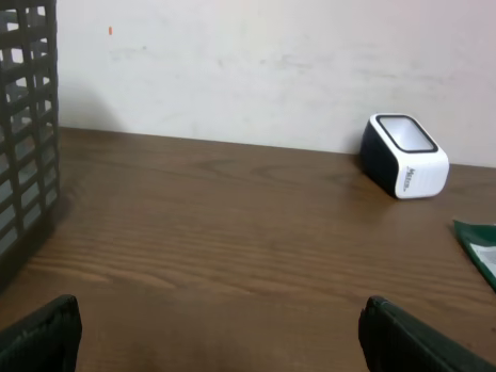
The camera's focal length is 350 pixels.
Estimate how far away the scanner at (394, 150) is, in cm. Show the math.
Real span: about 14.3 cm
Edges: (367, 123), (438, 194)
Span in pixels = sqrt((438 - 367)^2 + (194 - 123)^2) = 100 px
Depth = focal length * real span / span in pixels = 350 * 14.3 / 100 = 50.0 cm
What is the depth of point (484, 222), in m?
0.462
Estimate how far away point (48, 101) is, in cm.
29.8
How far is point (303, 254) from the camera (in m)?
0.377
